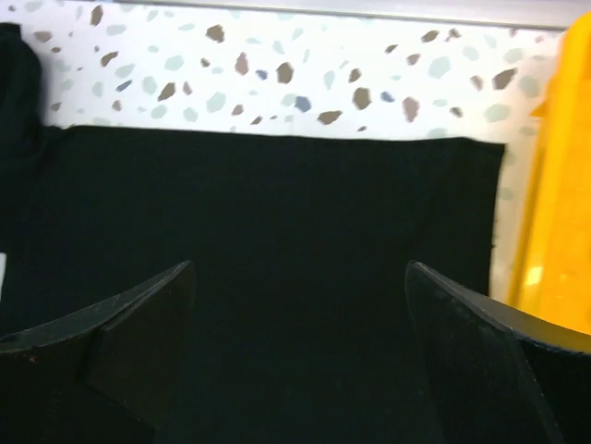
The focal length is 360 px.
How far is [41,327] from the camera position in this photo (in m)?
0.08

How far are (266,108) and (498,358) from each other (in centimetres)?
27.8

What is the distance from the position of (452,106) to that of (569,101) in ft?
0.28

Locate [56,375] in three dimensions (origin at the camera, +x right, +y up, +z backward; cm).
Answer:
(-4.5, -2.7, -6.6)

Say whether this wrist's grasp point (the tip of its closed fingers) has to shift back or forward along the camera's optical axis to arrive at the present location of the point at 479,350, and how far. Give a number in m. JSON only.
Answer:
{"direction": "back", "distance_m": 0.062}

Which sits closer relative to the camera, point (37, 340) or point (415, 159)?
point (37, 340)

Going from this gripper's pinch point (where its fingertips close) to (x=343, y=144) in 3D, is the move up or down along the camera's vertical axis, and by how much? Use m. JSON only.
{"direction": "up", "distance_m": 0.086}

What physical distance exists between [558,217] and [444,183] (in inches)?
3.35

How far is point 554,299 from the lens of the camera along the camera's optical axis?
0.26m

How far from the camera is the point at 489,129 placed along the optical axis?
0.922 feet

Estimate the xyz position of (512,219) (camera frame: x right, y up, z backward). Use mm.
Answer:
(159, 6, -274)

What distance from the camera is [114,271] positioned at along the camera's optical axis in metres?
0.33

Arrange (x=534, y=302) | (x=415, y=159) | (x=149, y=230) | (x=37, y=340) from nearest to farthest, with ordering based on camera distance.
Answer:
1. (x=37, y=340)
2. (x=534, y=302)
3. (x=415, y=159)
4. (x=149, y=230)

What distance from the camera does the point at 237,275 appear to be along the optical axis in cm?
30.7

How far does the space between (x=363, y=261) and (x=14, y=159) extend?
33.9 cm

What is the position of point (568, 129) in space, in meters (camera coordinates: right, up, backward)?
(0.160, 0.060, -0.217)

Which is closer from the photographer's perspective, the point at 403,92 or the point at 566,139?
the point at 566,139

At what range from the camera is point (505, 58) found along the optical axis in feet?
0.93

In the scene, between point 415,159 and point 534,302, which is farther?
point 415,159

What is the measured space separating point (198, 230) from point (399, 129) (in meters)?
0.19

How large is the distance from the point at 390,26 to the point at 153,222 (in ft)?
0.86

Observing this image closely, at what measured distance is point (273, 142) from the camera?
0.31 metres

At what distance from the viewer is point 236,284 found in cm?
30.7

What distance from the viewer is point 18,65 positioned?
336 mm

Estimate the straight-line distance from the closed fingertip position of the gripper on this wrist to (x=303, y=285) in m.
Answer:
0.15

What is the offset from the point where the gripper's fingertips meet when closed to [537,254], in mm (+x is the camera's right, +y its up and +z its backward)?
(141, 2, -65)

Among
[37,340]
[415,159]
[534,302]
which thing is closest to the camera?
[37,340]
